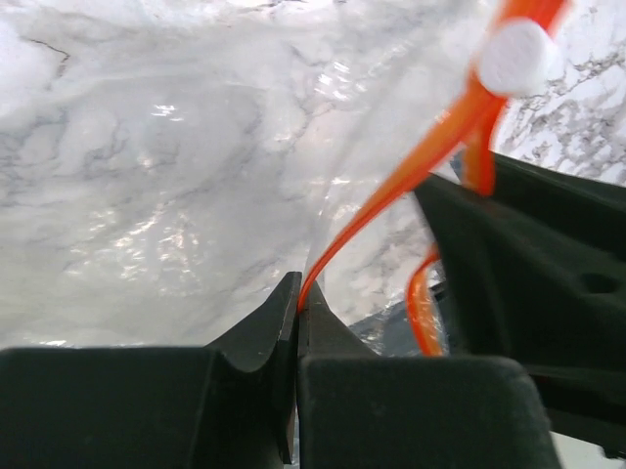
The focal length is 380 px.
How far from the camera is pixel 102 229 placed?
217mm

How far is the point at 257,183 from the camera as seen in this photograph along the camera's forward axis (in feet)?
0.840

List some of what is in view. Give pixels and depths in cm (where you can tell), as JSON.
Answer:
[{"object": "zipper", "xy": [391, 195]}, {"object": "zip-top bag", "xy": [176, 195], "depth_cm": 23.1}, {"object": "white slider", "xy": [514, 57], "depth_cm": 9.7}]

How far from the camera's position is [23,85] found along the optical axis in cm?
17.3

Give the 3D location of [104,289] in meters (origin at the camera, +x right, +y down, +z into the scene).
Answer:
(-0.129, 0.031, 0.231)

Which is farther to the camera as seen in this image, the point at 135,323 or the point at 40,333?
the point at 135,323

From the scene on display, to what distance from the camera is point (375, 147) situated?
29.6 centimetres

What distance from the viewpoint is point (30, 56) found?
0.170 meters

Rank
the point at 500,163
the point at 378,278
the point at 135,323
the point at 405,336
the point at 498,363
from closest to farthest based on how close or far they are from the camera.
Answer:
the point at 498,363 < the point at 500,163 < the point at 135,323 < the point at 378,278 < the point at 405,336

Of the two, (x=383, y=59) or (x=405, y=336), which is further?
(x=405, y=336)

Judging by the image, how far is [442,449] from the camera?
2.8cm

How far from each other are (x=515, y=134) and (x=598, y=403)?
33.0cm

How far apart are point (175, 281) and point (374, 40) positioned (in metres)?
0.210

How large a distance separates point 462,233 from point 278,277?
7.07 inches

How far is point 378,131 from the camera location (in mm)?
291

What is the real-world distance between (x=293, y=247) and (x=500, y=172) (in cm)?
17.4

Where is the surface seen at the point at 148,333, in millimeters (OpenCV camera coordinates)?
(-114, 65, 260)

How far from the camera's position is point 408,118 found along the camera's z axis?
0.301 meters
